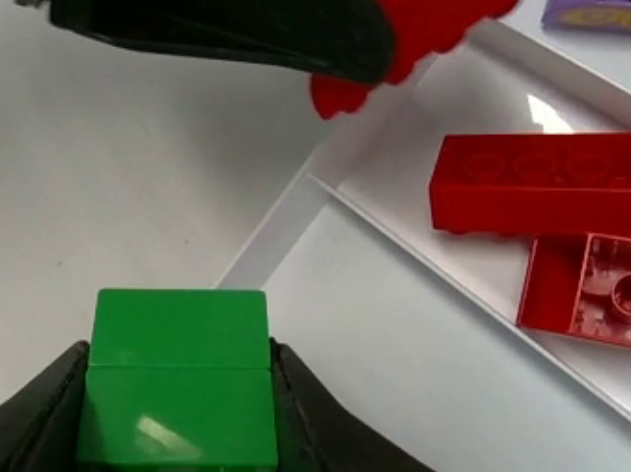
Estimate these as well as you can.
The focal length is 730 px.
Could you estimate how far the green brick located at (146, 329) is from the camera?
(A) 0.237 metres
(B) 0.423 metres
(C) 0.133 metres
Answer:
C
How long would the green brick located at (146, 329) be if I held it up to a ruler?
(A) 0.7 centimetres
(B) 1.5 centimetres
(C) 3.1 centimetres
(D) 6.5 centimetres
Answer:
C
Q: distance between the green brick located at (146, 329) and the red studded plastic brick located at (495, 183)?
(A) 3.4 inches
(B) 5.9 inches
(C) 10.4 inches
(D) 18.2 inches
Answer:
B
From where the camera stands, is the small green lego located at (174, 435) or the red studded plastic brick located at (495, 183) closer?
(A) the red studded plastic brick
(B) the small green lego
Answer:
B
